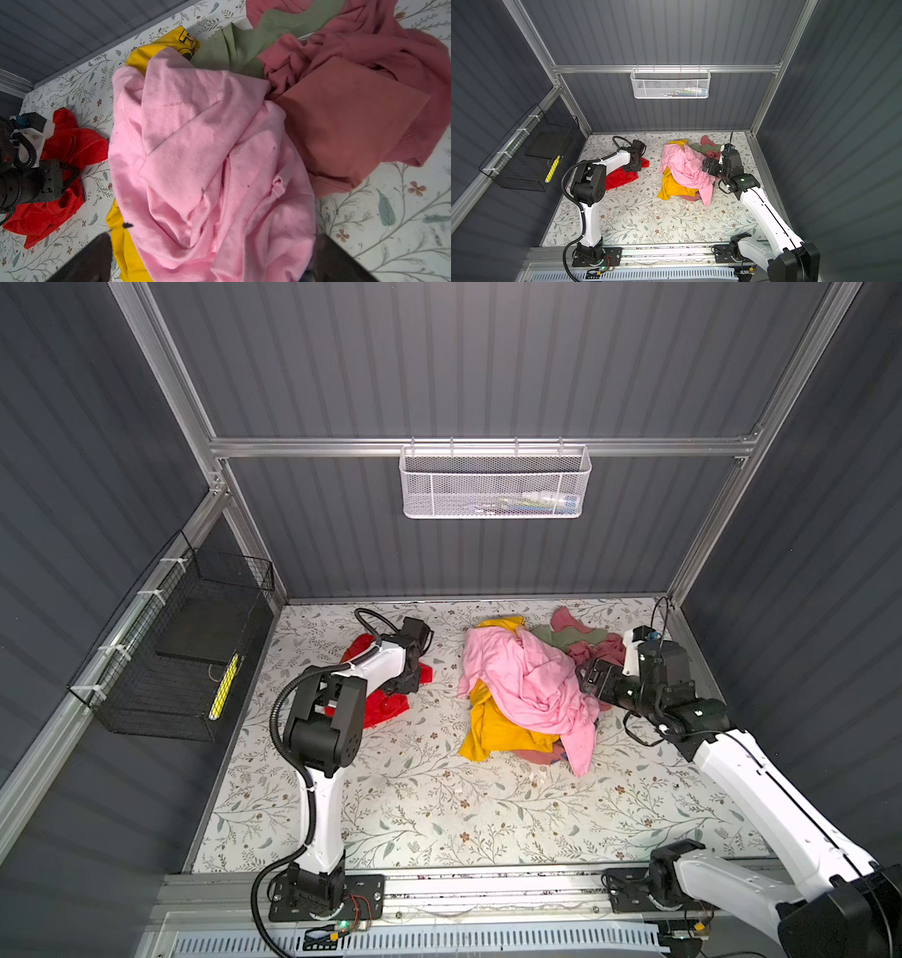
Of pixel (166, 28) and the light pink garment @ (199, 152), the one in front from the camera's view is the light pink garment @ (199, 152).
The Euclidean distance from pixel (447, 257) to the light pink garment @ (199, 152) measures 249 mm.
The distance of pixel (335, 148) from pixel (153, 241) is about 211 mm.
The direct distance between pixel (166, 28) and pixel (303, 92) works out to 369 mm.
Out of pixel (335, 148) and pixel (168, 6), closest to the camera is pixel (335, 148).
Pixel (11, 90) and pixel (168, 6) are 625 mm apart.
Seen from the camera, pixel (303, 92) lies at a depth of 231 mm.
